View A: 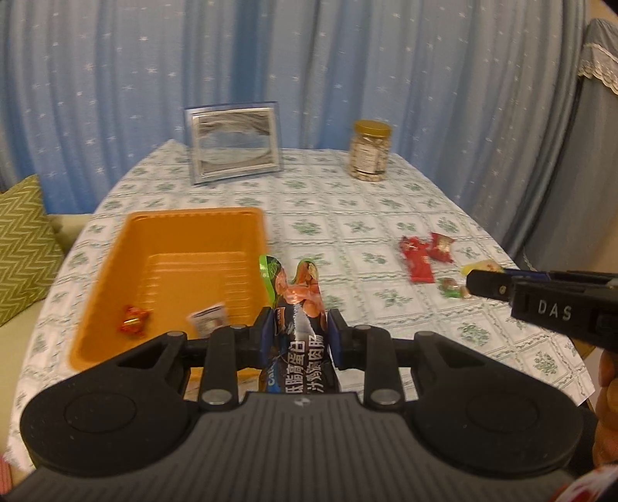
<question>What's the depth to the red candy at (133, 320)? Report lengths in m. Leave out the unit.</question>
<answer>0.292</answer>
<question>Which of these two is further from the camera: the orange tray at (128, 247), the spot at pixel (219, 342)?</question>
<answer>orange tray at (128, 247)</answer>
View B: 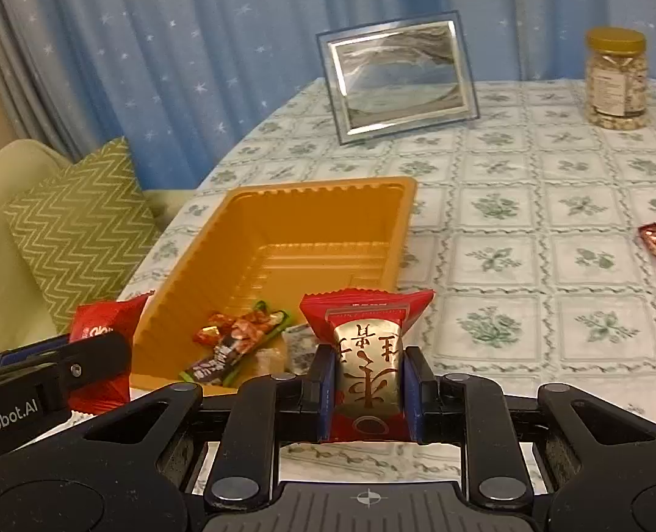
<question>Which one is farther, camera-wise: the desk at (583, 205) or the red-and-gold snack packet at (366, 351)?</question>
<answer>desk</answer>
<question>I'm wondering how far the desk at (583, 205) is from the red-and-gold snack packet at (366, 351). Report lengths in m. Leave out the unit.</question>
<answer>0.421</answer>
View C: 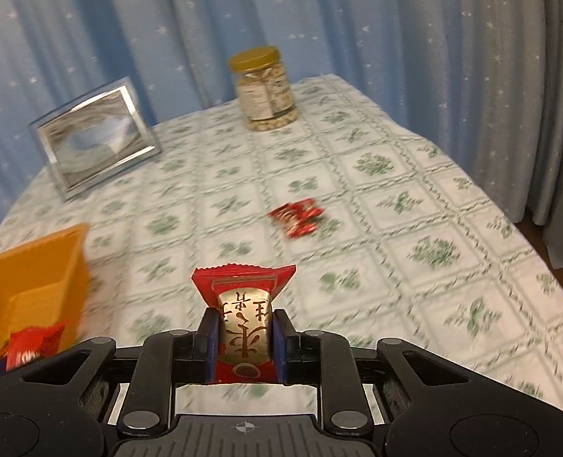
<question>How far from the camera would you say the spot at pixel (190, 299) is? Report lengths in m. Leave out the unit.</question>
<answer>0.365</answer>
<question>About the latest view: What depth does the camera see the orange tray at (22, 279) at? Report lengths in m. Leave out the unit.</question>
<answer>0.415</answer>
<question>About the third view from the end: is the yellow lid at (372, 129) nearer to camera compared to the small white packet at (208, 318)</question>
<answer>nope</answer>
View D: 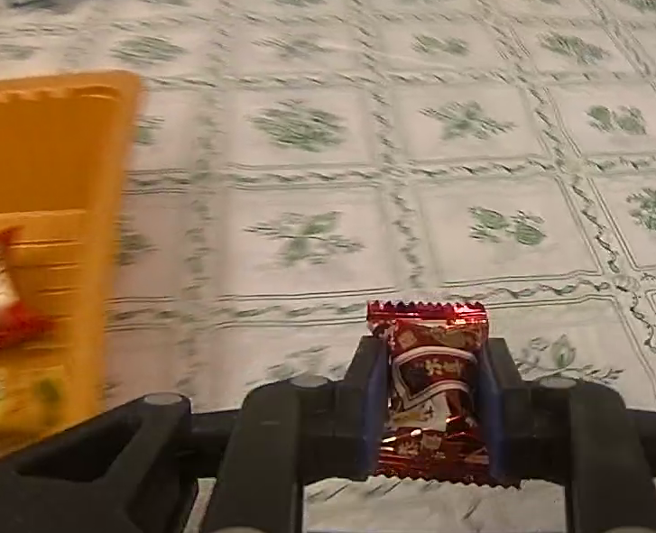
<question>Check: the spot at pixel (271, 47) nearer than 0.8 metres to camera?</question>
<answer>yep</answer>
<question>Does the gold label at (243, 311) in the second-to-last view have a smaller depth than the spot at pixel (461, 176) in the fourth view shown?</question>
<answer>yep</answer>
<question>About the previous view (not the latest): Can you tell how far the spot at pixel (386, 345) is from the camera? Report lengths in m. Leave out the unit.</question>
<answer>0.090</answer>
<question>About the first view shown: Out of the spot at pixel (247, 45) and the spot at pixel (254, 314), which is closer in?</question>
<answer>spot at pixel (254, 314)</answer>
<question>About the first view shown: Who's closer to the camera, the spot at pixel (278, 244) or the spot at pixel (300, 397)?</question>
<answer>spot at pixel (300, 397)</answer>
